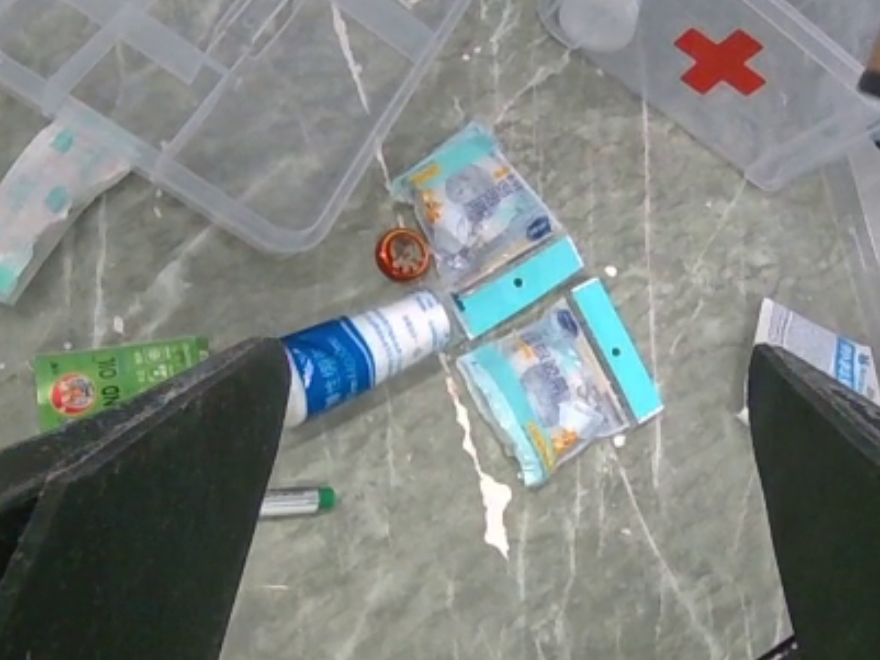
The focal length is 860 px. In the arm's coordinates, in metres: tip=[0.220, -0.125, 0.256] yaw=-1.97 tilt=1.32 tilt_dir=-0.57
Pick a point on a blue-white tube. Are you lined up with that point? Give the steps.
Blue-white tube: pixel (343, 358)
Spot straight below the gripper: (234, 505)
Gap right in the image ≈ 0.029 m
Gap up in the image ≈ 0.058 m
Image right, in the arm's axes = (cos(yaw), sin(yaw)) = (cos(-1.97), sin(-1.97)) = (-0.389, -0.921)
Image up, in the arm's axes = (-sin(yaw), cos(yaw)) = (0.921, -0.389)
Move = gap right × image right + gap up × image up = 0.029 × (-0.389, -0.921) + 0.058 × (0.921, -0.389) = (0.042, -0.049) m
Goal = tip + move = (0.220, -0.125) + (0.042, -0.049) = (0.262, -0.174) m
Length of the move = √(0.042² + (-0.049)²) = 0.065 m
Lined up (within 0.02 m)? 0.065 ≥ 0.02, so no
